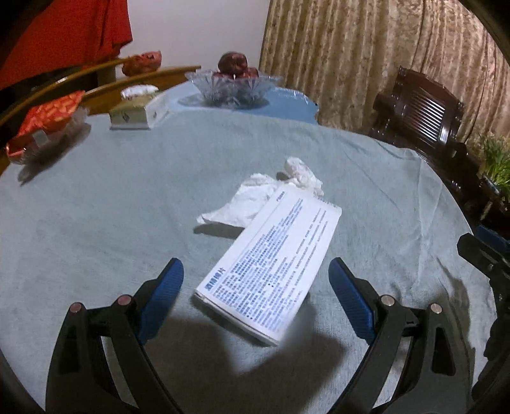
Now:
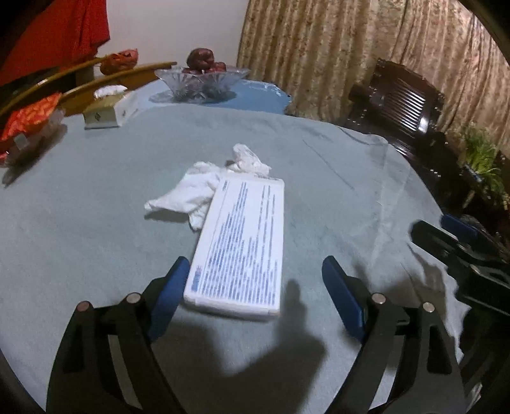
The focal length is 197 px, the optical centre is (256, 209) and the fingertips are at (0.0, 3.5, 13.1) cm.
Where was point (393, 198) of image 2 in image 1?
[429, 215]
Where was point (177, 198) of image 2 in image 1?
[236, 213]
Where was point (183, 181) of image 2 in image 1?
[240, 194]
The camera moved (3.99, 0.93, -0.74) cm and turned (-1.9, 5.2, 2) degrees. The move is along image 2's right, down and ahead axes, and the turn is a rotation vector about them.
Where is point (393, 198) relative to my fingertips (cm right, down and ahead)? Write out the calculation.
Match in image 1: (429, 215)
Lens distortion: too large to triangulate
Depth by eye: about 25.2 cm
Right of the camera: about 21.3 cm
Down from the camera: about -1.7 cm
From the fingertips = (right, down, depth) - fingertips = (21.3, -1.7, 25.2) - (0.0, 3.5, 13.1) = (21.3, -5.2, 12.1) cm
Between the fingers? no
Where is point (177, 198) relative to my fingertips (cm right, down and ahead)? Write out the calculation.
Match in image 1: (236, 213)
Lens distortion: too large to triangulate
Depth by eye: about 16.1 cm
Right of the camera: about -6.9 cm
Down from the camera: about -0.9 cm
From the fingertips = (right, down, depth) - fingertips = (-6.9, -0.9, 16.1) - (0.0, 3.5, 13.1) = (-6.9, -4.4, 3.0) cm
Between the fingers? no
